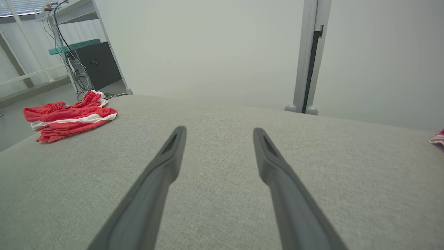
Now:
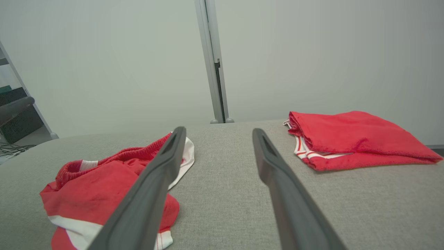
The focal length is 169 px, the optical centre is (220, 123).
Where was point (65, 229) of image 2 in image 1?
hidden
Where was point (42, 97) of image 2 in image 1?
[122, 52]
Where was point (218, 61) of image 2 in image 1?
[320, 28]
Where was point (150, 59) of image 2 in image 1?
[231, 20]
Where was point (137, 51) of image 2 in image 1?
[219, 8]
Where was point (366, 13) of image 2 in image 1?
out of view
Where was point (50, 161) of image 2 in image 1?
[121, 120]
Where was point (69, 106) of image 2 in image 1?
[143, 64]
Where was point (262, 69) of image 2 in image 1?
[387, 47]
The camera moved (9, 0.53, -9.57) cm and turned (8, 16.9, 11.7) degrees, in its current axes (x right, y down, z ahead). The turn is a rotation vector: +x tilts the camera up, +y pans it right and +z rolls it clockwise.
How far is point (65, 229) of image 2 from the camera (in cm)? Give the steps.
Match in image 1: hidden, so can't triangulate
Depth ≈ 18.7 cm
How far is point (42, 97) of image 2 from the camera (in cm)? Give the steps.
Match in image 1: (122, 52)
Lens distortion: too large to triangulate
Depth ≈ 85.7 cm
